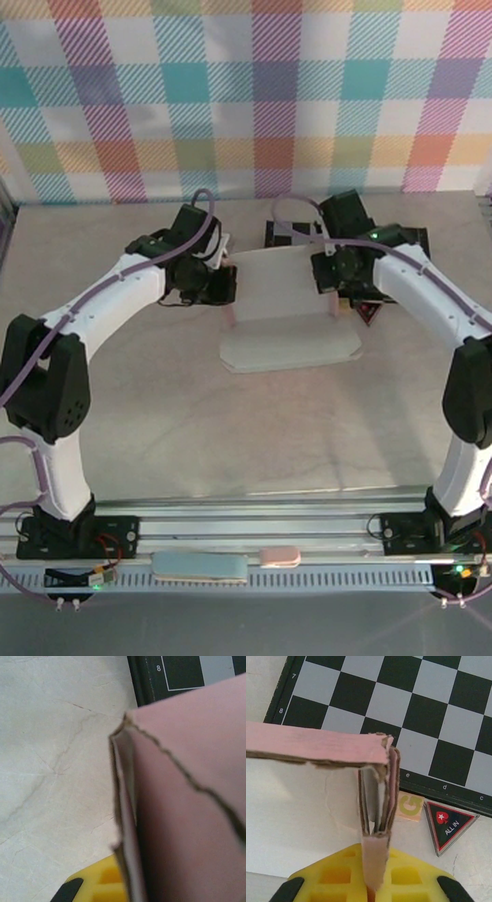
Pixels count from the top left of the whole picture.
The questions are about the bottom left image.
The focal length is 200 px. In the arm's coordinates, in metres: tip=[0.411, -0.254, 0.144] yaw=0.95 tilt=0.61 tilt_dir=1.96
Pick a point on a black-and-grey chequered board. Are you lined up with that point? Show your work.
Black-and-grey chequered board: pixel (202, 671)
Spot straight below the gripper: (107, 819)
Error right in the image ≈ 0.082 m
Error up in the image ≈ 0.145 m
Image right, in the arm's axes = (cos(yaw), sin(yaw)) = (cos(0.95), sin(0.95)) = (0.582, 0.813)
Image up, in the arm's axes = (-sin(yaw), cos(yaw)) = (-0.813, 0.582)
Move = error right * image right + error up * image up = 0.082 * (0.582, 0.813) + 0.145 * (-0.813, 0.582) = (-0.070, 0.151) m
New position = tip + move = (0.411, -0.254) + (-0.070, 0.151) = (0.341, -0.103) m
Distance to move = sqrt((-0.070)^2 + 0.151^2) = 0.166 m
Lined up (within 0.02 m)? 0.166 >= 0.02, so no
